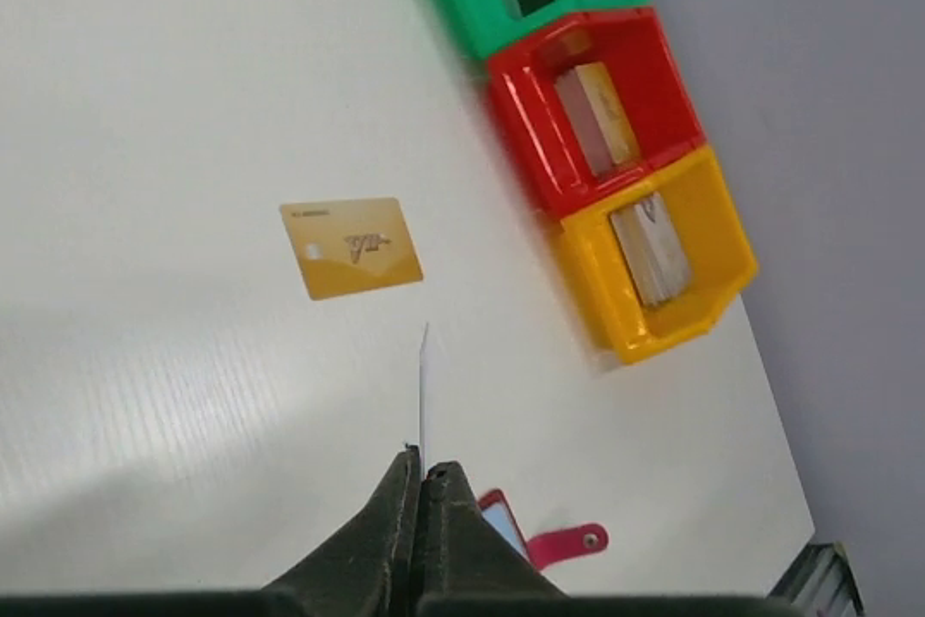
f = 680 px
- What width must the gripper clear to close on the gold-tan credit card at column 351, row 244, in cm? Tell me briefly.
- 5.3 cm, roughly.
